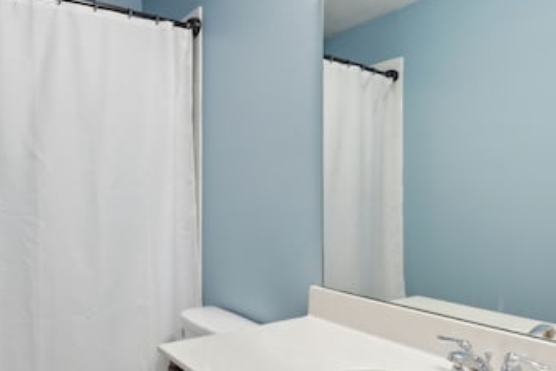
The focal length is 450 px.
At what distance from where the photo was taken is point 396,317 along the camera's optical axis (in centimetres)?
114

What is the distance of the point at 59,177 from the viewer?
1.66m

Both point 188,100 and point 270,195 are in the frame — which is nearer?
point 270,195

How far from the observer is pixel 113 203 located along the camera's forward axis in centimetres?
177

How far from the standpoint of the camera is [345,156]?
4.39 feet

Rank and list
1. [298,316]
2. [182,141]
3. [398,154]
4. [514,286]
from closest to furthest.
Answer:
1. [514,286]
2. [398,154]
3. [298,316]
4. [182,141]

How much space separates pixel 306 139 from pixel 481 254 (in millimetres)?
623

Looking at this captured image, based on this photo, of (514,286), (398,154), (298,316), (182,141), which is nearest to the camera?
(514,286)

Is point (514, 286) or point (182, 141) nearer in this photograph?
point (514, 286)

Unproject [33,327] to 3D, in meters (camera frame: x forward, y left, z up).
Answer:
(1.59, 0.92, -0.54)

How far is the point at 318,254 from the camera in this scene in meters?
1.40

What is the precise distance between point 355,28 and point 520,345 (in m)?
0.89

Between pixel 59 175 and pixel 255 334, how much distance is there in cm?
101

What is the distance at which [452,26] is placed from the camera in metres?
1.11

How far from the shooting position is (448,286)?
3.59ft

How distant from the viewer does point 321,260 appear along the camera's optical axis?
1387 millimetres

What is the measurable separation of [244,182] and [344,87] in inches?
22.0

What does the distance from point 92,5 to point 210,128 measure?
66cm

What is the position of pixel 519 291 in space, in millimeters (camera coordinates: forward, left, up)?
(977, -503, -226)

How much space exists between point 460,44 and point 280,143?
64 cm

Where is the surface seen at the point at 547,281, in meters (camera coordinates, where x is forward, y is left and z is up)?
(0.94, -0.54, -0.20)

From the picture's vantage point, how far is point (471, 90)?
1075 millimetres

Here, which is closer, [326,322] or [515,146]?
[515,146]
